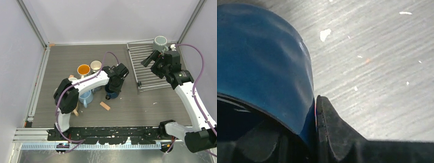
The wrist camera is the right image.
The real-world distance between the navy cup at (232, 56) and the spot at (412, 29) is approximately 0.164 metres.
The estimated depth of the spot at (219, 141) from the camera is 0.152 metres.
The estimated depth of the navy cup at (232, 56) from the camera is 0.095 metres.
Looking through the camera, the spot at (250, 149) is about 0.075 metres away.
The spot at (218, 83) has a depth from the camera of 0.081 metres.
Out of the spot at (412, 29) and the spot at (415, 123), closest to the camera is the spot at (412, 29).
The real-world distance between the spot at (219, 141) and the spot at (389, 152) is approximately 0.140 metres.
